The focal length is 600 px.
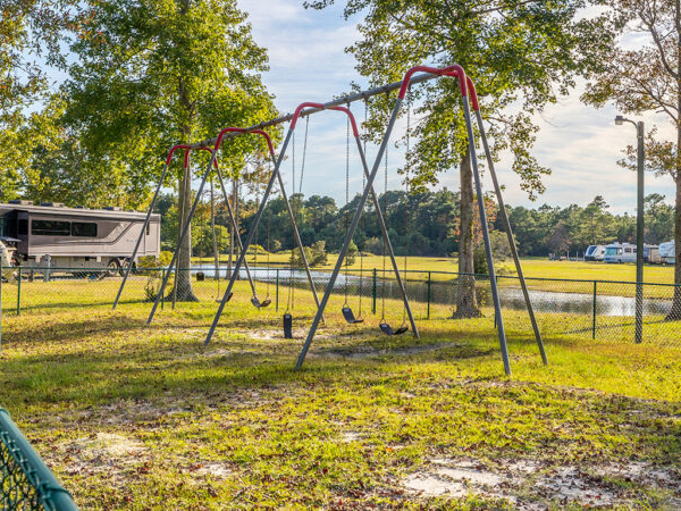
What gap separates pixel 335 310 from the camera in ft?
58.9

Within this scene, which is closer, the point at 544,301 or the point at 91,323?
the point at 91,323

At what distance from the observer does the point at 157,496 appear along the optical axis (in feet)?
13.9

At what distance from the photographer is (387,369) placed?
9137 millimetres

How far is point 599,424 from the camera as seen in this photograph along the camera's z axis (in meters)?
6.43

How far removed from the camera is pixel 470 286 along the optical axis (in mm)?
16339

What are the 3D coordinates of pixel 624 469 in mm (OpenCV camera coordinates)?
(2335, 1764, 5139)

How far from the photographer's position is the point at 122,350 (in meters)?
10.1

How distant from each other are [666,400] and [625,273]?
1601 inches

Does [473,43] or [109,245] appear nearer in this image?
[473,43]

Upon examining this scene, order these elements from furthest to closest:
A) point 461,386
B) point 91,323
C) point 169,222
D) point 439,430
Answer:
point 169,222 → point 91,323 → point 461,386 → point 439,430

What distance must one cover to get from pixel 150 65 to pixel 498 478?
1417 cm

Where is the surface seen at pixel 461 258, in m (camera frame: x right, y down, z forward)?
(3.33, 0.08, 16.92)

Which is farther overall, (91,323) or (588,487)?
(91,323)

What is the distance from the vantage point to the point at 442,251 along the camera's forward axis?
6926cm

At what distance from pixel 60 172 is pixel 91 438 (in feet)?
111

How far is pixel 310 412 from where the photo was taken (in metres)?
6.55

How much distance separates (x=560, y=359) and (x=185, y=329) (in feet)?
24.1

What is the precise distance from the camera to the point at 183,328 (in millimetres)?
12795

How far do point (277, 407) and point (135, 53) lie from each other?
12297 mm

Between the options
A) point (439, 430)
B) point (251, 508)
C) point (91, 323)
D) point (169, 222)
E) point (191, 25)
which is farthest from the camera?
point (169, 222)

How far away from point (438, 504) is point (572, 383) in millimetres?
4794

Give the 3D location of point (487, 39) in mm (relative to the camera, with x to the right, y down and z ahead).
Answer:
(3438, -5084, 14427)
